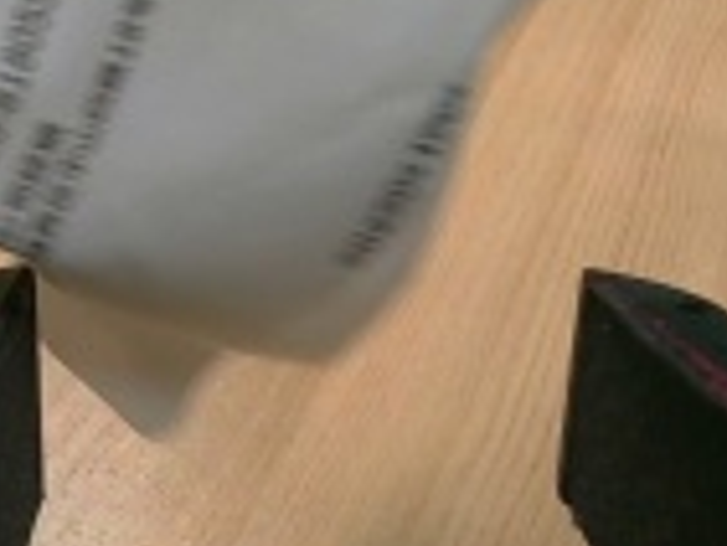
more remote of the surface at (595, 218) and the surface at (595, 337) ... the surface at (595, 218)
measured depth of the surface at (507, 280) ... 229 millimetres
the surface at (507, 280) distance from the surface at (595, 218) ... 33 millimetres
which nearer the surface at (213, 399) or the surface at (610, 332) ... the surface at (610, 332)
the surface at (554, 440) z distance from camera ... 196 millimetres
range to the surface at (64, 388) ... 188 millimetres
